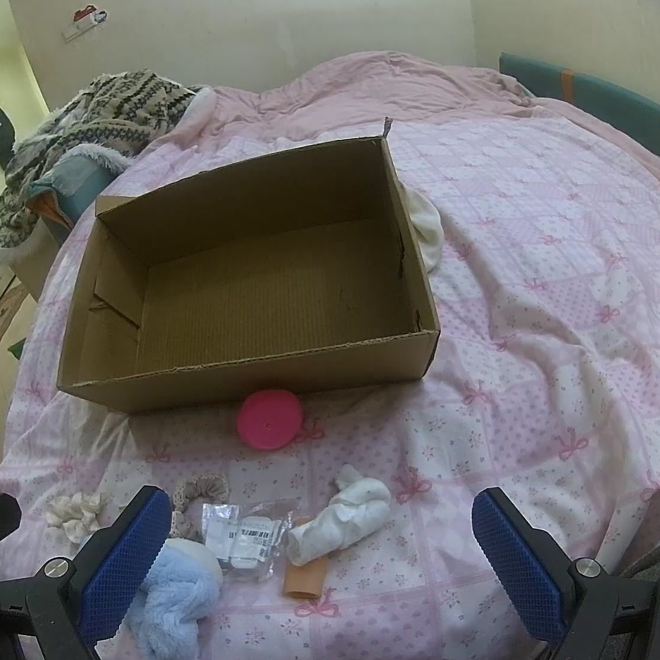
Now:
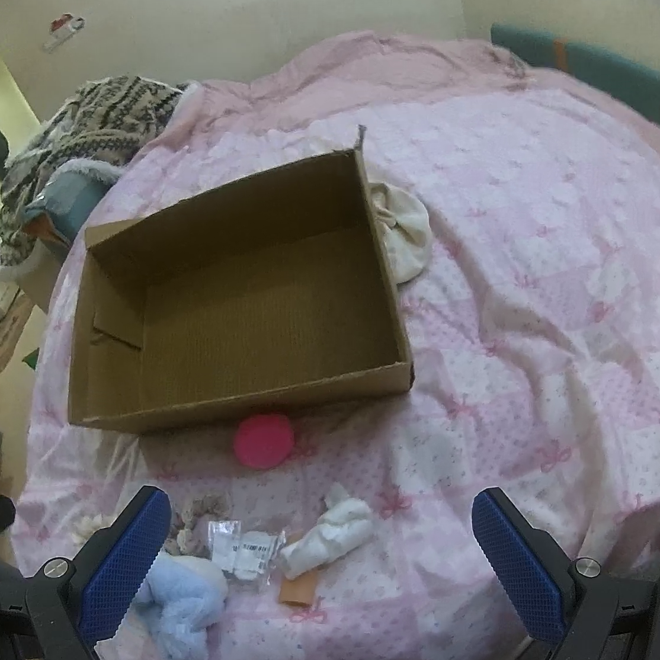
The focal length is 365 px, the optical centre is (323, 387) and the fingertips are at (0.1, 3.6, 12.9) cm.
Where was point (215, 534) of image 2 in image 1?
[210, 518]
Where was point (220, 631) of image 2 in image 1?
[211, 626]
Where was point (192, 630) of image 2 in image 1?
[183, 620]
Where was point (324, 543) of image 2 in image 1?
[338, 525]
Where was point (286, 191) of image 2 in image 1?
[306, 173]
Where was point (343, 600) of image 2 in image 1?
[357, 591]
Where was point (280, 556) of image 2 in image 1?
[288, 538]
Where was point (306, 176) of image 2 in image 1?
[329, 159]
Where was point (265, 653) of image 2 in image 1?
[265, 653]
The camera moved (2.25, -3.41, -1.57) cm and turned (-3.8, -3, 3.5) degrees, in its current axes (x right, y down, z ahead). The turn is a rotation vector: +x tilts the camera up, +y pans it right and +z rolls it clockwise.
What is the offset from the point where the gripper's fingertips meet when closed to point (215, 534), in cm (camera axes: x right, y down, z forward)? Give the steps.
Same point in image 1: (210, 518)
Lens distortion: too large to triangulate
Depth by eye ≈ 25.8 cm
Right of the camera ≈ -8.4 cm
Down from the camera ≈ 11.3 cm
Offset = (right, down, depth) - fingertips = (-8.4, 11.3, 25.8) - (0.1, 3.6, 12.9) = (-8.5, 7.7, 12.9) cm
If I closed now, would that point be between the fingertips? no
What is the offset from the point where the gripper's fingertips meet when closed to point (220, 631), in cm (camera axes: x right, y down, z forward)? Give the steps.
Same point in image 1: (211, 626)
Lens distortion: too large to triangulate
Depth by eye ≈ 20.5 cm
Right of the camera ≈ -7.2 cm
Down from the camera ≈ 16.9 cm
Offset = (right, down, depth) - fingertips = (-7.2, 16.9, 20.5) - (0.1, 3.6, 12.9) = (-7.3, 13.3, 7.6) cm
If I closed now, would that point be between the fingertips? no
